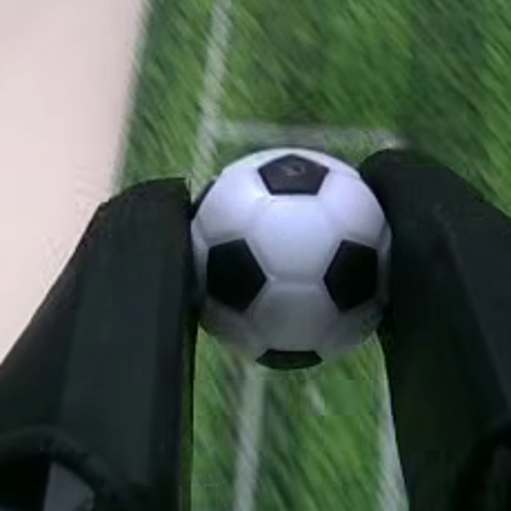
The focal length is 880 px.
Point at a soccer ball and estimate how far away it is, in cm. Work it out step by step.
Position in the image: (294, 258)
Opposite edges: (291, 149), (291, 367)
Apparent span = 367 - 149 = 218 px
Real span ≈ 2.2 cm
Depth = focal length × real span / apparent span = 880 × 2.2 / 218 = 8.9 cm
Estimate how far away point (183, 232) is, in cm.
8.4
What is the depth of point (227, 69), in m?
0.14
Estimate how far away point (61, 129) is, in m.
0.14
